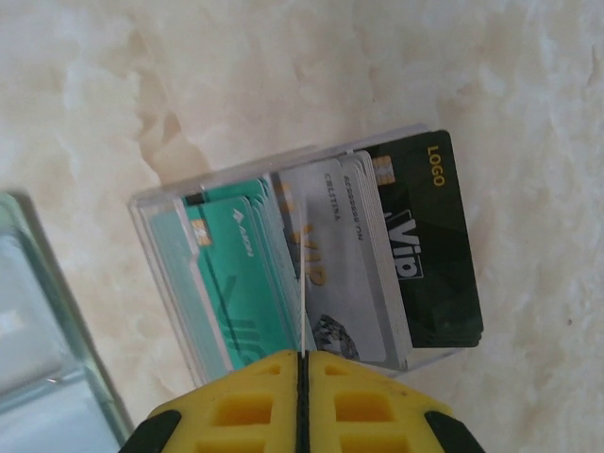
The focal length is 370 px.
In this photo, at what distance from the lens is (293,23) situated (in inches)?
7.32

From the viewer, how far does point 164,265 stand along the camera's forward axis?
0.17m

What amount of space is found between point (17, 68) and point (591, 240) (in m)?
0.38

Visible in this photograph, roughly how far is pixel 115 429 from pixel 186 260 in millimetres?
90

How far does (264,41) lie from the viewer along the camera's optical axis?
0.18 m

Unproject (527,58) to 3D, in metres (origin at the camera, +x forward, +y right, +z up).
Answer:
(0.248, 0.152, 0.117)

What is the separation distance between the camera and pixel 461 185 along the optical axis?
0.24 meters

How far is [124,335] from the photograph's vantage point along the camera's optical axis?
0.17 m

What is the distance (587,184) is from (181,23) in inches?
12.11

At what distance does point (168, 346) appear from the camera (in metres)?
0.18

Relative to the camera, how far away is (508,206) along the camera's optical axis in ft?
0.84

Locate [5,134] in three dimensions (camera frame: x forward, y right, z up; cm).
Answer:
(14.6, -11.8, 3.8)

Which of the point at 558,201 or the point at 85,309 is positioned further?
the point at 558,201

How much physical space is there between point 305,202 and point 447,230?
5.7 centimetres

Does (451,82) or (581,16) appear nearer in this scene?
(451,82)

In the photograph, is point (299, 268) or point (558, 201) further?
point (558, 201)

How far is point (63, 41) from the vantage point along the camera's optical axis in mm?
151

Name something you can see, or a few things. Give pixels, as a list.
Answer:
- clear tray (156, 236)
